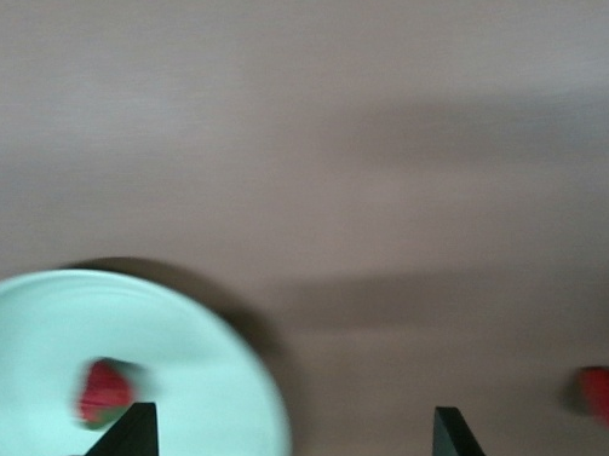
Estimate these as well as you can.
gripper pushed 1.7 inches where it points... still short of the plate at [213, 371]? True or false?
true

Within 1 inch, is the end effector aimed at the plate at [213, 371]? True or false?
false

